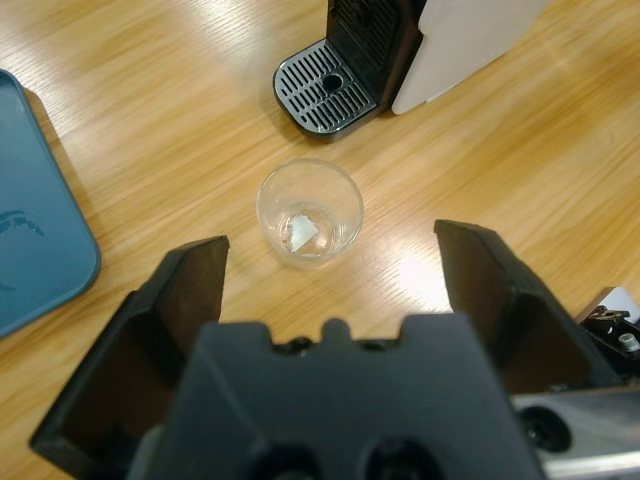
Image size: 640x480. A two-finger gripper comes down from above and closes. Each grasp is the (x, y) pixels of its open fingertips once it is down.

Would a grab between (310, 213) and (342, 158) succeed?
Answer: Yes

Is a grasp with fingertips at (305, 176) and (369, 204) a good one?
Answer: No

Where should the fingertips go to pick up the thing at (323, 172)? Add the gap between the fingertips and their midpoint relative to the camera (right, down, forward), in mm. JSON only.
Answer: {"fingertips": [[311, 216], [321, 149]], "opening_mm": 58, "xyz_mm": [-8, -63, 242]}

